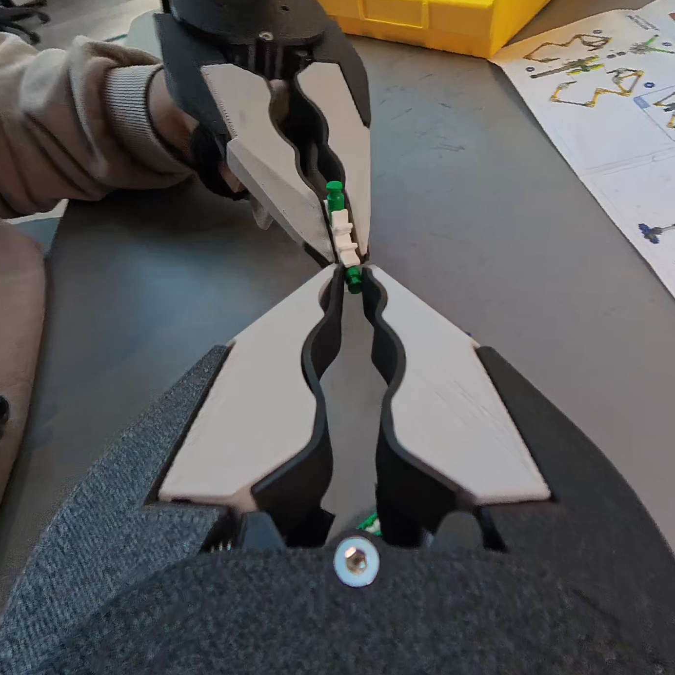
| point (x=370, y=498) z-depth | 18.5 cm |
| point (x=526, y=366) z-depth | 19.7 cm |
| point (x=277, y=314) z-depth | 10.8 cm |
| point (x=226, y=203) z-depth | 31.6 cm |
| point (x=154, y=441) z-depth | 7.5 cm |
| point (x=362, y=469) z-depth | 19.2 cm |
